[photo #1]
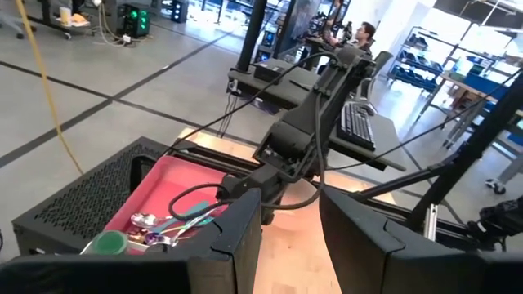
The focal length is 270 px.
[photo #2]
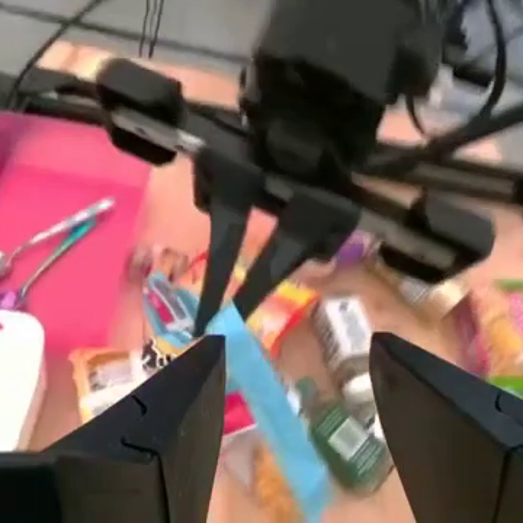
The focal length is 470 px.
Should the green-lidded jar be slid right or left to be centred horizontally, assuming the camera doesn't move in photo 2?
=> left
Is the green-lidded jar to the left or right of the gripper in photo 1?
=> left
